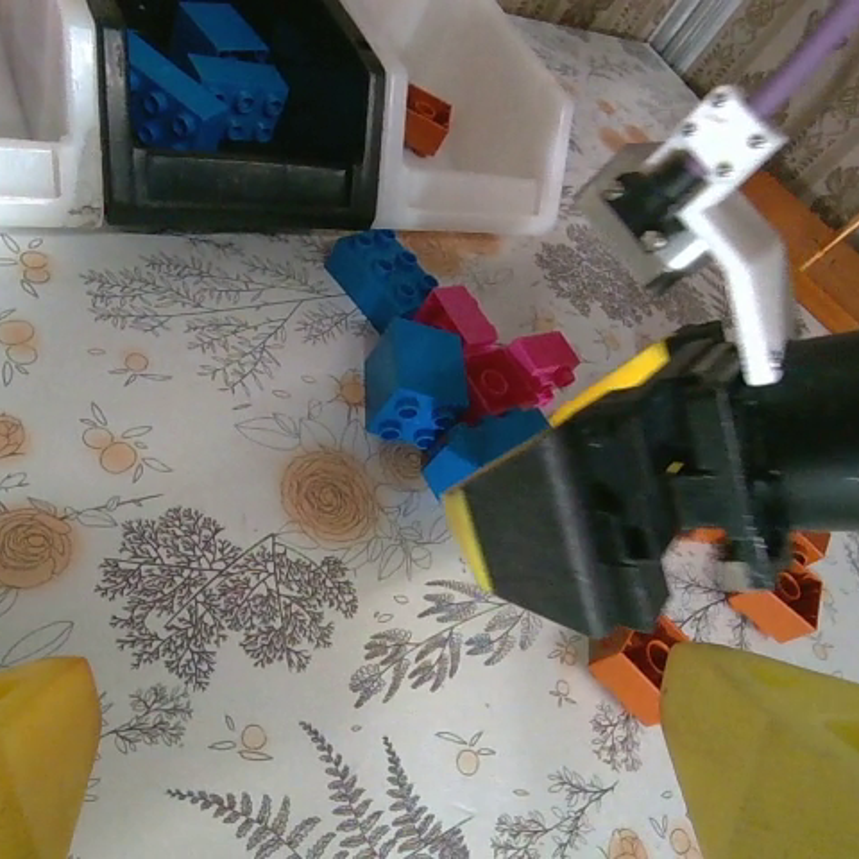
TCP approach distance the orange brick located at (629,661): 12.0 cm
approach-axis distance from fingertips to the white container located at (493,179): 30.5 cm
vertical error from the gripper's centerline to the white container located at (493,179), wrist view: Up: 3.2 cm
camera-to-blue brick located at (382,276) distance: 31.7 cm
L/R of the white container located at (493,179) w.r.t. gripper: Right
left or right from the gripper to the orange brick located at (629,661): Right
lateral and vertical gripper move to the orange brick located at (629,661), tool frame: Right: 9.3 cm; down: 11.2 cm
